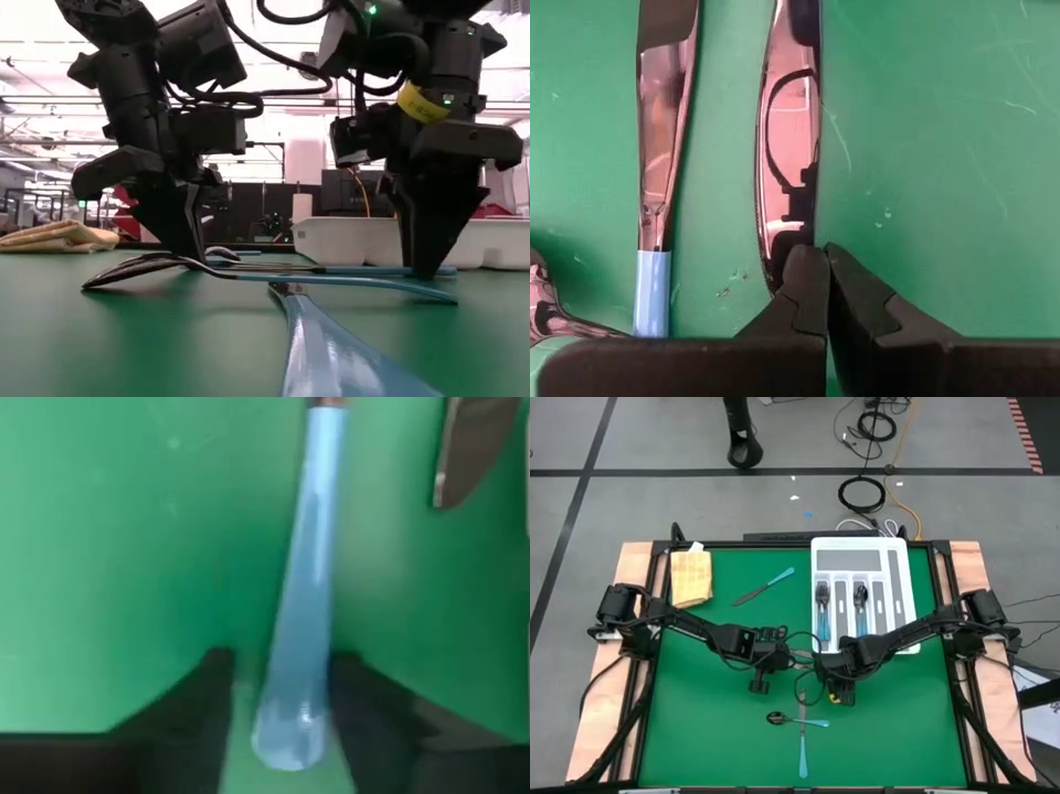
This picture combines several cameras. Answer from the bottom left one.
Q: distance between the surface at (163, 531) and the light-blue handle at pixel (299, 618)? 42 mm
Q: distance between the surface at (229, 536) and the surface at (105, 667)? 52 mm
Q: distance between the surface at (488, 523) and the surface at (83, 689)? 120 mm
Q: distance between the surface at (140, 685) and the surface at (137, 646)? 12 mm
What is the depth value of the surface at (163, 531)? 93 mm
